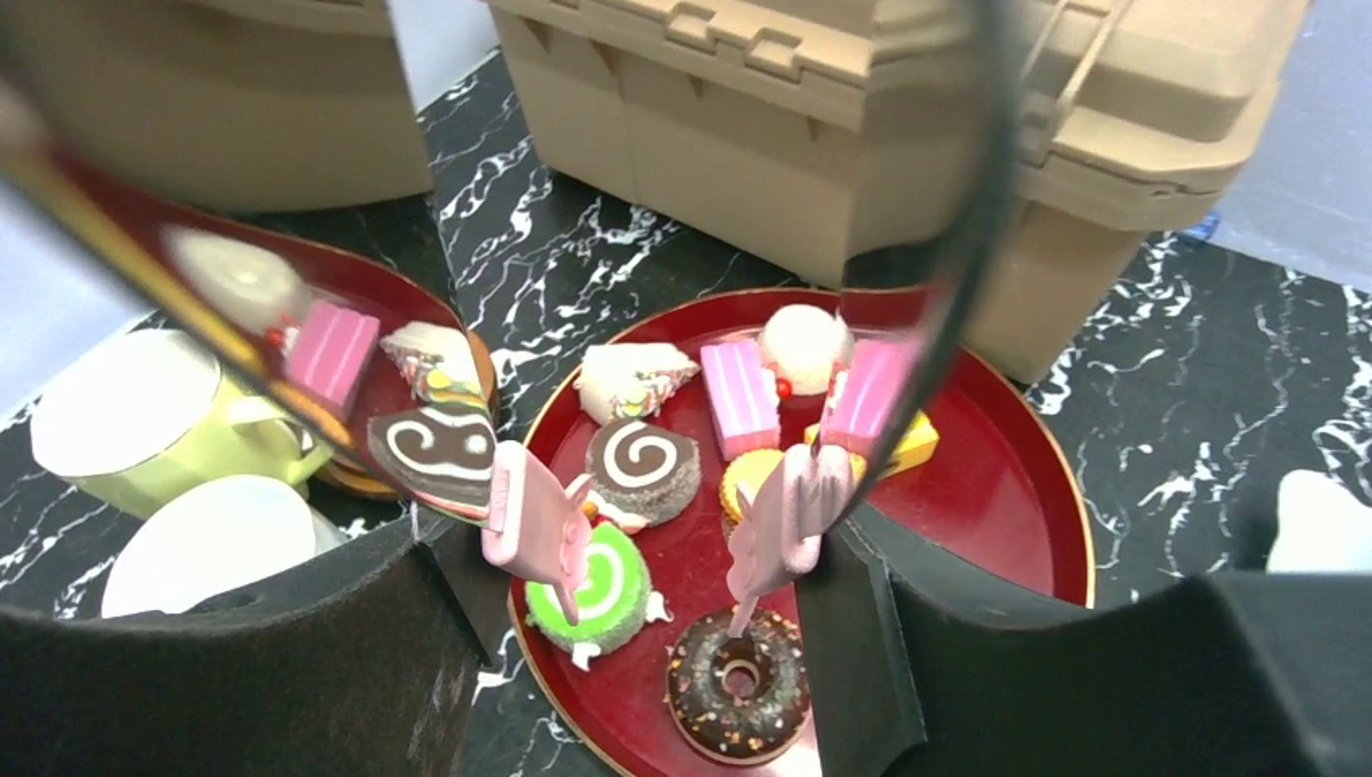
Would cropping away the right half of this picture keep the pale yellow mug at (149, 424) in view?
yes

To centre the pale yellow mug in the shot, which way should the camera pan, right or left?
left

